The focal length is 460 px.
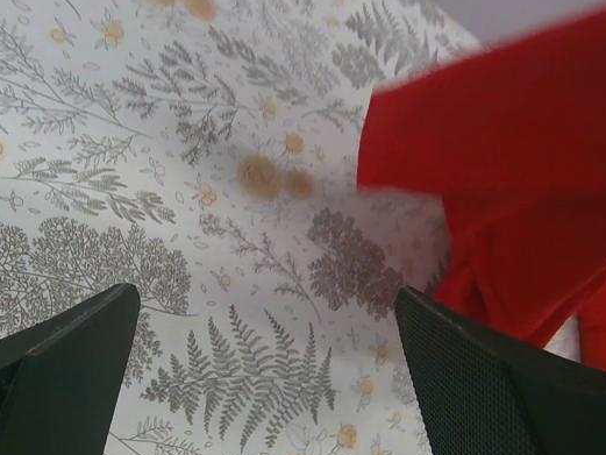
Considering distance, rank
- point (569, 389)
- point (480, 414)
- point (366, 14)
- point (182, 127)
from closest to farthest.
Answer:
point (569, 389) → point (480, 414) → point (182, 127) → point (366, 14)

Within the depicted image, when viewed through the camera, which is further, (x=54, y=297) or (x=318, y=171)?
(x=318, y=171)

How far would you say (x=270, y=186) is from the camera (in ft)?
1.26

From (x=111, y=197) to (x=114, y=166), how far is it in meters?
0.02

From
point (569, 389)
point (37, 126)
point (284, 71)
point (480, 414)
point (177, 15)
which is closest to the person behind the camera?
point (569, 389)

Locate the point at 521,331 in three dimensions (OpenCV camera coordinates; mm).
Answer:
(153, 73, 329)

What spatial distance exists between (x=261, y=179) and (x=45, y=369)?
0.993ft

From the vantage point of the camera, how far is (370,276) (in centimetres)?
42.4

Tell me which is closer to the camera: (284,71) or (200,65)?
(200,65)

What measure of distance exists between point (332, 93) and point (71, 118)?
25.1cm

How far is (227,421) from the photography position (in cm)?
30.8

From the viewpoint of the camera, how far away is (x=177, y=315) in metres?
0.31

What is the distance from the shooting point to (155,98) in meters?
0.34

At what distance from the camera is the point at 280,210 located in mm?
384

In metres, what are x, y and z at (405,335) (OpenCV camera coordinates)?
(0.031, 0.033, 0.141)

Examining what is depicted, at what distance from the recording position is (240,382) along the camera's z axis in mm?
322

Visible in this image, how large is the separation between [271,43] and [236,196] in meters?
0.16

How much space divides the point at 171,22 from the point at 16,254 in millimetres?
223

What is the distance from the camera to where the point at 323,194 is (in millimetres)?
417

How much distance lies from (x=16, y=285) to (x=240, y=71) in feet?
0.82

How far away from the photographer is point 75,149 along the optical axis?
11.66 inches

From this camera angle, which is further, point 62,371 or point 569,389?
point 62,371

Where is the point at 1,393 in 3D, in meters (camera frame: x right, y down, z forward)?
(-0.050, 0.028, 0.071)
